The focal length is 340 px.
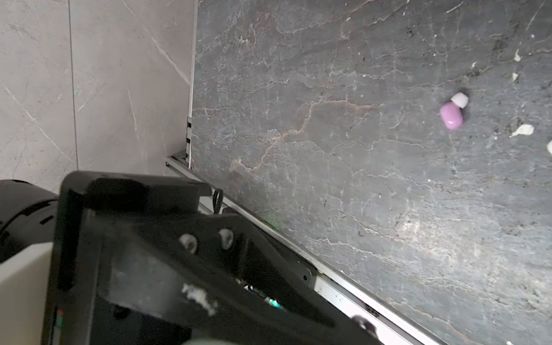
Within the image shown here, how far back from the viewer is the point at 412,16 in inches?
12.61

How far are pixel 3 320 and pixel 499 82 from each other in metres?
0.331

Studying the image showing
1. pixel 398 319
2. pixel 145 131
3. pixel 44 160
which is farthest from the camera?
pixel 145 131

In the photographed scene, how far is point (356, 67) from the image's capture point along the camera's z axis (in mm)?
366

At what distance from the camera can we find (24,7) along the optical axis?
1.551 feet

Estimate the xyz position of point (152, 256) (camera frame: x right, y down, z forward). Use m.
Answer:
(-0.033, 0.021, 0.087)

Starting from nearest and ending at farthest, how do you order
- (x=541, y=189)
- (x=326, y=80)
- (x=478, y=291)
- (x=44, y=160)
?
(x=541, y=189), (x=478, y=291), (x=326, y=80), (x=44, y=160)

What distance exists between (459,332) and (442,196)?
0.119 meters

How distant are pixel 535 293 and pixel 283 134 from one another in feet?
0.973

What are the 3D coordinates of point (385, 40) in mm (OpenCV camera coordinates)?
(104, -119, 342)

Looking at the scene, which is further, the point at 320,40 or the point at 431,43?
the point at 320,40

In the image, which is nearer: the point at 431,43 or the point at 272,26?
the point at 431,43

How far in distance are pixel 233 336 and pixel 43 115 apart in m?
0.588

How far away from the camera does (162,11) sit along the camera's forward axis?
23.95 inches

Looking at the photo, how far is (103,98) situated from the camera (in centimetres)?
58.2

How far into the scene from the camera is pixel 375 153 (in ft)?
1.181

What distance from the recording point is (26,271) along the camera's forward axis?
0.094 meters

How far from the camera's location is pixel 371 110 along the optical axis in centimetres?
35.9

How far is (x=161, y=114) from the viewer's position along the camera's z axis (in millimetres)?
666

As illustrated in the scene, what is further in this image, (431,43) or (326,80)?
(326,80)

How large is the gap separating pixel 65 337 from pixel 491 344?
0.334m

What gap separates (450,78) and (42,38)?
55.0 cm

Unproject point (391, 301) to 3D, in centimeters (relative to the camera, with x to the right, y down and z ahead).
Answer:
(12.1, 12.9, 36.3)
